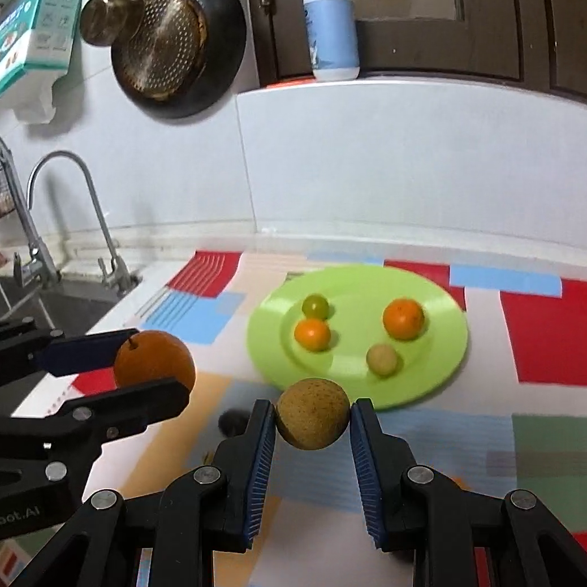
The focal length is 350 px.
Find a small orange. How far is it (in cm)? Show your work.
Position in the image: (402, 318)
Edge pixels: (382, 319), (424, 319)
Span in the image = 424 - 382 = 42 px
Actual span: about 4.0 cm
Distance = focal length * actual span / span in the image = 350 * 4.0 / 42 = 33.3 cm
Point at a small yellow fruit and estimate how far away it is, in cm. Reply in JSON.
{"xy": [314, 407], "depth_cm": 11.1}
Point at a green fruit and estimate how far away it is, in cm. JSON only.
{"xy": [314, 305], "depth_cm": 35.8}
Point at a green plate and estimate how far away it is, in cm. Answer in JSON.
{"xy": [358, 292], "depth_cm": 39.7}
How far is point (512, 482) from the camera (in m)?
0.20
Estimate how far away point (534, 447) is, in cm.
22.0
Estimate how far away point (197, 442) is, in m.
0.26
